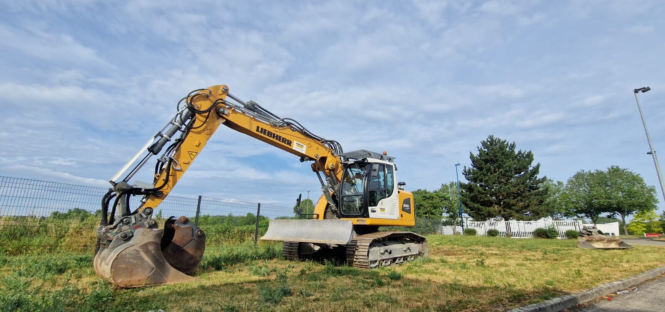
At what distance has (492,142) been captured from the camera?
1433 inches

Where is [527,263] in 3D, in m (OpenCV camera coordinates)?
(4.98, 2.74, 8.58)

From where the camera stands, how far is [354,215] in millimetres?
8609

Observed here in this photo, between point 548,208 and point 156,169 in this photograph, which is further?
point 548,208

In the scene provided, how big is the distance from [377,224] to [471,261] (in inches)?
116

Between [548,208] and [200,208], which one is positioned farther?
[548,208]

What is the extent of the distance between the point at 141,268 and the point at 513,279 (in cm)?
627

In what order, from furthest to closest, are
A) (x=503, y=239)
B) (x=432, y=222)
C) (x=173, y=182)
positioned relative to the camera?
1. (x=432, y=222)
2. (x=503, y=239)
3. (x=173, y=182)

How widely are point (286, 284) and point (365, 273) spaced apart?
6.49ft

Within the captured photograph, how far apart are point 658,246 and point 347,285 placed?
15.7 m

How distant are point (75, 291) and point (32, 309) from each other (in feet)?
3.10

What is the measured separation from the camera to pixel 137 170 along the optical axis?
6.22 m

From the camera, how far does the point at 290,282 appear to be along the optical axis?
578 cm

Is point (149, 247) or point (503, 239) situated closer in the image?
point (149, 247)

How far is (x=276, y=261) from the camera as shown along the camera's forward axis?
28.9ft

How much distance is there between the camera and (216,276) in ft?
20.7

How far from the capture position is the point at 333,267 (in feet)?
24.8

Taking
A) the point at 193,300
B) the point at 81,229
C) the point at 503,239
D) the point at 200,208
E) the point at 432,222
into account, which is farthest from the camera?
the point at 432,222

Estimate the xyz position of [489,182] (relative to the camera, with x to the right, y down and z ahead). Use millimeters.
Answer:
(15839, 2657, 33750)

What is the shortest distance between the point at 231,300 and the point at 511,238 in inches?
825

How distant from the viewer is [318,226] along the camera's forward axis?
8.06m

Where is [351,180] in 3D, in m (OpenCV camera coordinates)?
(0.52, 0.65, 8.99)

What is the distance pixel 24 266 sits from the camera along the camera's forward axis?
6141mm
